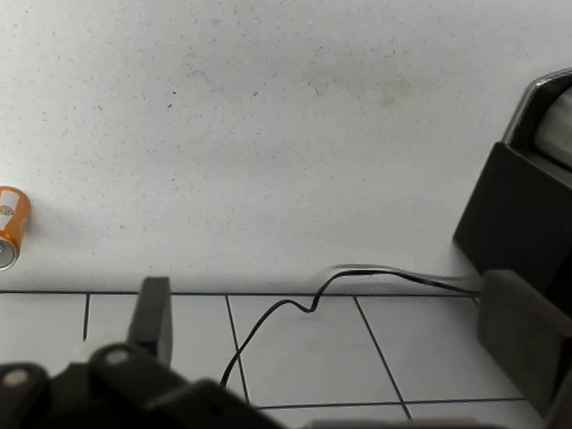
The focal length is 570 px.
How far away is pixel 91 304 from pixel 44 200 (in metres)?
0.168

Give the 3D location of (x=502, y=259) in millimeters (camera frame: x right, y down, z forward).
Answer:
(277, 59, 783)

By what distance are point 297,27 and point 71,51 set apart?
0.250 m

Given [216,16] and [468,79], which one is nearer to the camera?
[216,16]

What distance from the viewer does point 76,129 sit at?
2.150 ft

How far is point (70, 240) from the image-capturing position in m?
0.740

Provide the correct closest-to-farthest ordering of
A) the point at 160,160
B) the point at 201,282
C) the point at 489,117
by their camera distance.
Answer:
the point at 160,160
the point at 489,117
the point at 201,282

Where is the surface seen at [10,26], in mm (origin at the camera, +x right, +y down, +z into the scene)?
(-287, -197, 575)

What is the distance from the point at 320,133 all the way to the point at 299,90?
6.8cm

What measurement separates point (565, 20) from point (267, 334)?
0.533 m

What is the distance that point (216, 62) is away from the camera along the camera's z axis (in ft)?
2.134

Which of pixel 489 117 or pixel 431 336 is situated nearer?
pixel 489 117

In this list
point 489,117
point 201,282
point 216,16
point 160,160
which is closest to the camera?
point 216,16

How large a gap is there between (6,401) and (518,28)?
29.14 inches

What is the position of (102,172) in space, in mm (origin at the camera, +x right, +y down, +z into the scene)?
(-228, -52, 694)

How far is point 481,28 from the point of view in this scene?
70.4 centimetres

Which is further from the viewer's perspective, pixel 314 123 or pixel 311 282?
pixel 311 282

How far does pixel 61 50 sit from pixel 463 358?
26.35 inches

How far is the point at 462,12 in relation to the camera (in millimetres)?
687

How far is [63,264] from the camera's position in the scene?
2.490 feet

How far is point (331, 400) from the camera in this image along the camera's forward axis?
2.401 ft

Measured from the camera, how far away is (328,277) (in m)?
0.881

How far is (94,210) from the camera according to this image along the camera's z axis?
72.2 centimetres
